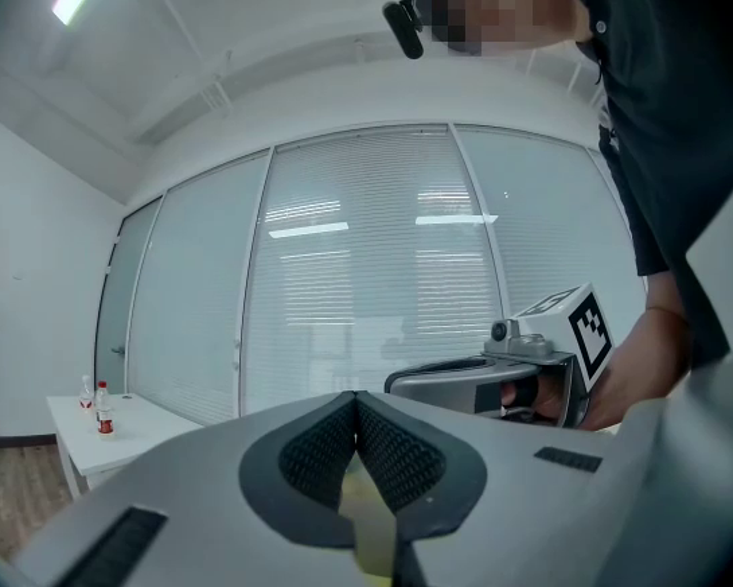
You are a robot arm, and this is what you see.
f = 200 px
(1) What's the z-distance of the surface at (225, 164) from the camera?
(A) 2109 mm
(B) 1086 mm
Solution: B
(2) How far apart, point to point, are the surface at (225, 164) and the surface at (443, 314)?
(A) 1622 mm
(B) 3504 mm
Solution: A
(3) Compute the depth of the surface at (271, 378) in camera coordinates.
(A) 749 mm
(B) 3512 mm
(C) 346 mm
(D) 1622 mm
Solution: A
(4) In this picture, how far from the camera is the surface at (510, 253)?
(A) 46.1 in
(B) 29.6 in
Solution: B
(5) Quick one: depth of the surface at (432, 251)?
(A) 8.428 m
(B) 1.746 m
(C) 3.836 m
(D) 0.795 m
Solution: D
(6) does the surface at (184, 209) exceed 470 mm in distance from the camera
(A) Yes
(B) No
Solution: A
